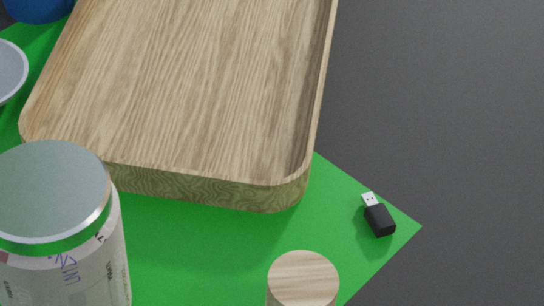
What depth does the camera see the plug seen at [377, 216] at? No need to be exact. 55 cm.
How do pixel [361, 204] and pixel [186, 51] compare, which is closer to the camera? Pixel [361, 204].
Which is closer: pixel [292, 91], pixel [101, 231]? Pixel [101, 231].
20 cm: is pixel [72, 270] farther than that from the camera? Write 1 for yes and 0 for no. 1
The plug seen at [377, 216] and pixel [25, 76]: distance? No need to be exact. 28 cm.
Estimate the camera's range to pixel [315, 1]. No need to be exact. 71 cm.
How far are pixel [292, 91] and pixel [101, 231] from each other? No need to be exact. 25 cm.
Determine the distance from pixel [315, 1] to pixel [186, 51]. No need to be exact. 13 cm.
